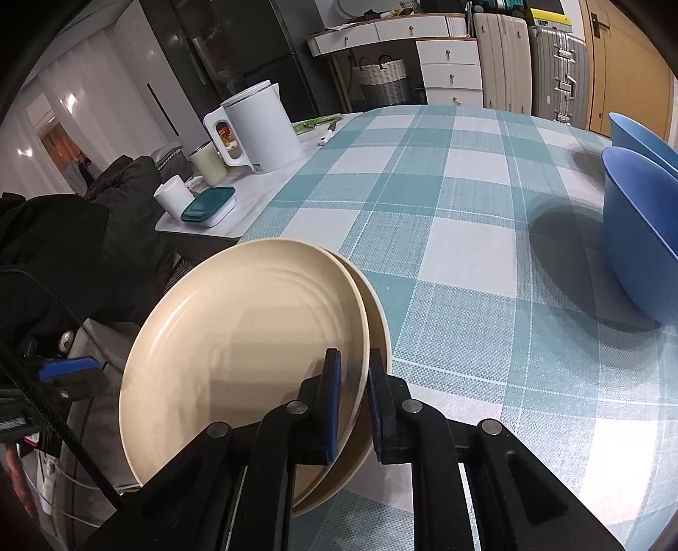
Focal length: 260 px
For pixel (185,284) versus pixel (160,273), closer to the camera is pixel (185,284).
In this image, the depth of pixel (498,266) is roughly 17.6 cm.
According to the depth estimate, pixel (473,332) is 15.5 cm from the camera.
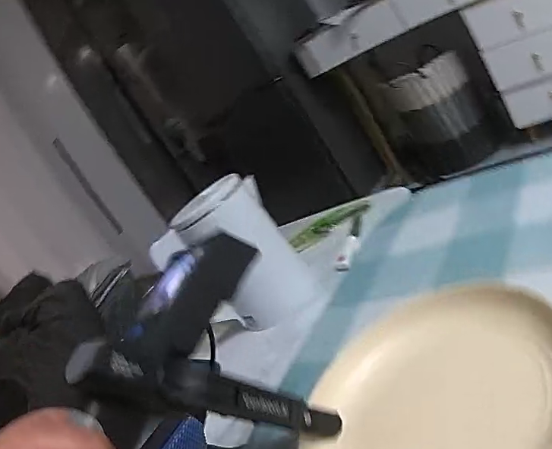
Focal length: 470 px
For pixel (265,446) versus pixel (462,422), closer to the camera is pixel (462,422).
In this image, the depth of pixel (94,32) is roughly 227.2 cm.
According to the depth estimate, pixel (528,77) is 136.6 cm from the camera.
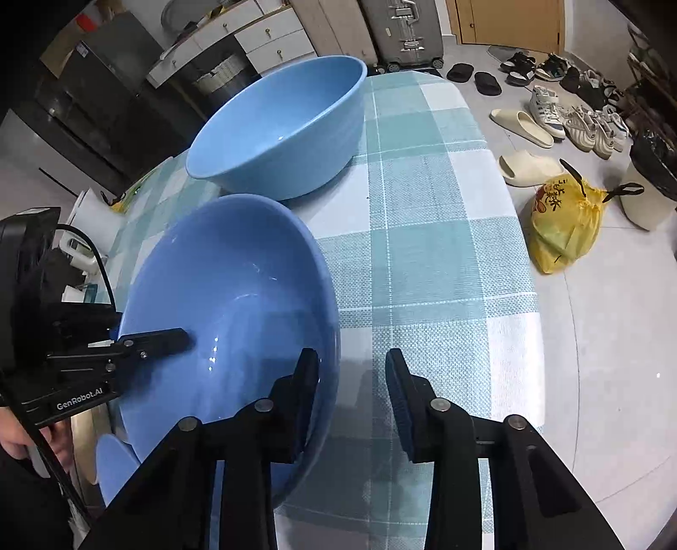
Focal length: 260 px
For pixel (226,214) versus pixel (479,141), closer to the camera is pixel (226,214).
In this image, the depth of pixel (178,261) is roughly 14.7 cm.
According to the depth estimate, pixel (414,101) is 24.1 cm from the camera.
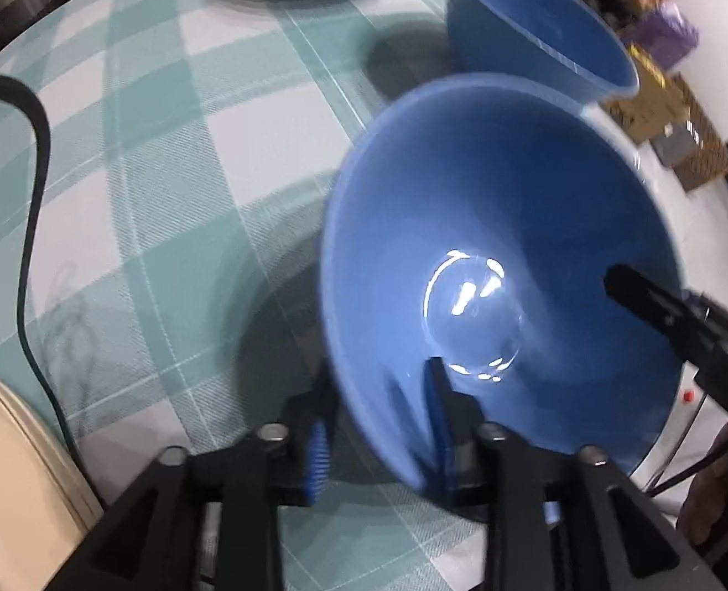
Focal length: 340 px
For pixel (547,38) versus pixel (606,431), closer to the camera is pixel (606,431).
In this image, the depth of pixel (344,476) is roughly 16.1 cm.
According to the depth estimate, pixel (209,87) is 19.0 cm from the camera.
